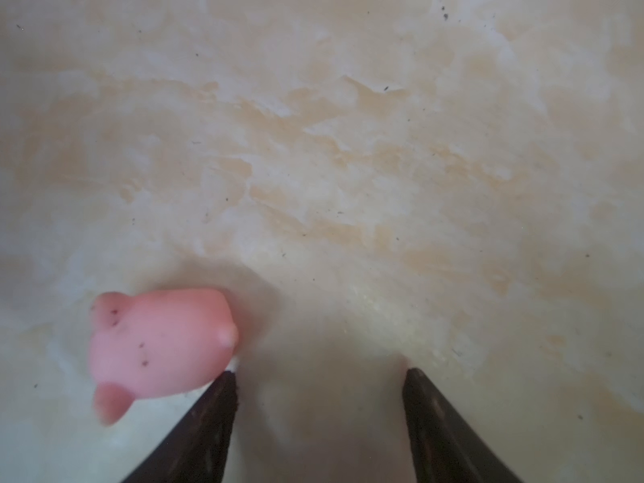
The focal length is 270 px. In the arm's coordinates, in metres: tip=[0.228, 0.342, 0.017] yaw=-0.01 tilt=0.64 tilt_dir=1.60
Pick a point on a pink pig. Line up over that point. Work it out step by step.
Pink pig: at (164, 341)
Where the gripper would land: (316, 378)
Error right in the image: about -0.043 m
Error up in the image: about 0.018 m
Image right, in the arm's axes = (cos(yaw), sin(yaw)) = (cos(-0.01), sin(-0.01)) = (1.000, -0.010)
Image up, in the arm's axes = (-sin(yaw), cos(yaw)) = (0.010, 1.000)
Move = error right * image right + error up * image up = -0.043 * (1.000, -0.010) + 0.018 * (0.010, 1.000) = (-0.043, 0.018) m
New position = tip + move = (0.228, 0.342) + (-0.043, 0.018) = (0.185, 0.360) m
Distance to move = sqrt((-0.043)^2 + 0.018^2) = 0.047 m
Already lined up (within 0.02 m)? 0.047 >= 0.02, so no
